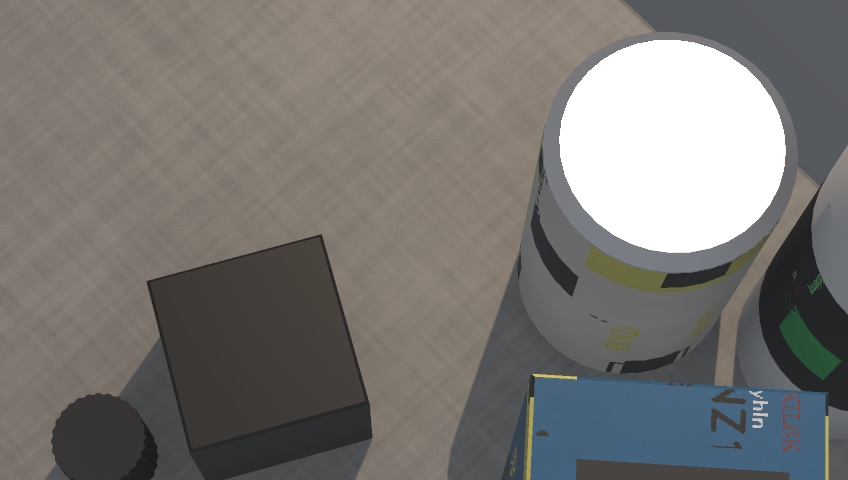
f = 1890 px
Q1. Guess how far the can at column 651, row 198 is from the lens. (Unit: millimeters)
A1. 480

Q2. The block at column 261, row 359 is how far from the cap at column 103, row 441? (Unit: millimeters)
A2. 56

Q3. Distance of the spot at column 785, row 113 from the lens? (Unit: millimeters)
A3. 490

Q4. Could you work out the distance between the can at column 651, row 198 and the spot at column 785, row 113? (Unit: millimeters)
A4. 43

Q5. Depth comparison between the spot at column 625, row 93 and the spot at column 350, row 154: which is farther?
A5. spot at column 350, row 154

